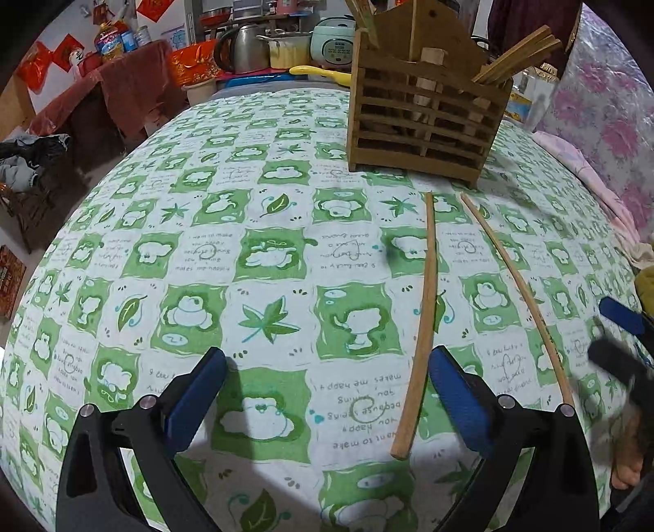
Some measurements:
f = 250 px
closer: the surface at 357,241 or the surface at 402,442:
surface at 402,442
proximity winner the surface at 332,493 vs the surface at 381,391:
surface at 332,493
the surface at 256,127 observed depth (cm):
29
the surface at 211,443 depth (cm):
9
Euclidean distance the surface at 381,391 to the surface at 256,127 (cm):
34
the surface at 508,196 distance from lens (cm):
23
measured distance the surface at 332,493 to the surface at 357,241 (cm):
15
3D dist the surface at 508,196 to the surface at 211,443 (cm):
35
